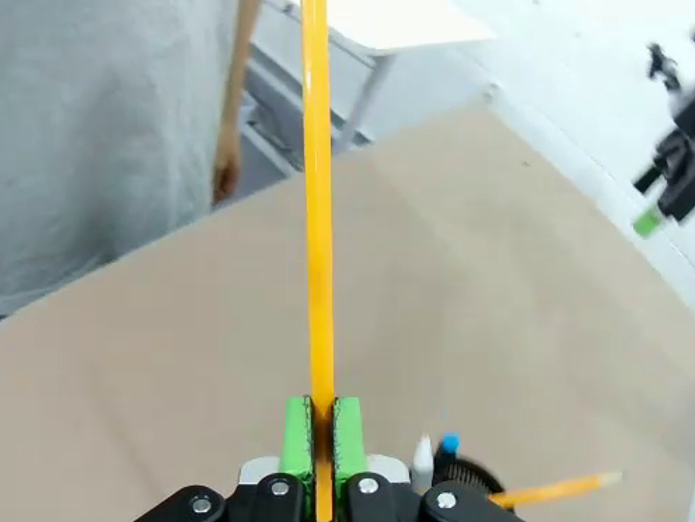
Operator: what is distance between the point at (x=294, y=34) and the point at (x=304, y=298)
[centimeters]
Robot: The distance is about 193.4cm.
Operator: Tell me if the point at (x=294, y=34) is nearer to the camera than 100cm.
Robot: no
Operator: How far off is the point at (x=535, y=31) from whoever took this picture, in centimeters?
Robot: Somewhere near 146.3cm.
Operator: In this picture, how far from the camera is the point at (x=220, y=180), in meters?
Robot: Around 0.623m.
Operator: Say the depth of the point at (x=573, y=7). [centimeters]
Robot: Somewhere near 135.1cm.
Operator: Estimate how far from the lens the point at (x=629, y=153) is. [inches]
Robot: About 56.5in from the camera.
